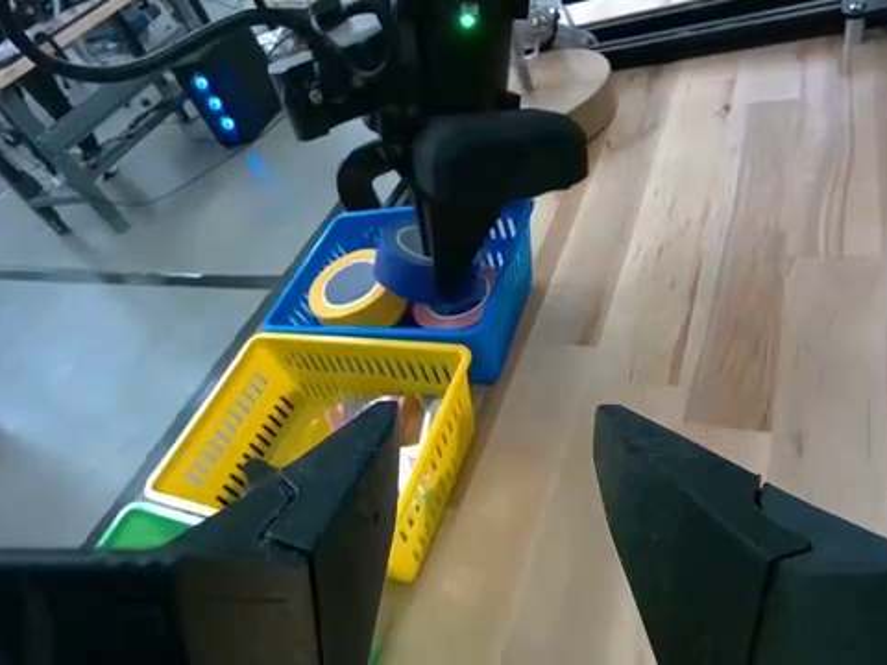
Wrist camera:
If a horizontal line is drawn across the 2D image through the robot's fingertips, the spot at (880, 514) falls below it.
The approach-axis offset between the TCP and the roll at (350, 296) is 262 millimeters.
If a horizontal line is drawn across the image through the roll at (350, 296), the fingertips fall below it.
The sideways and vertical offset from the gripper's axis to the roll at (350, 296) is 71 millimeters to the left and 47 millimeters down.
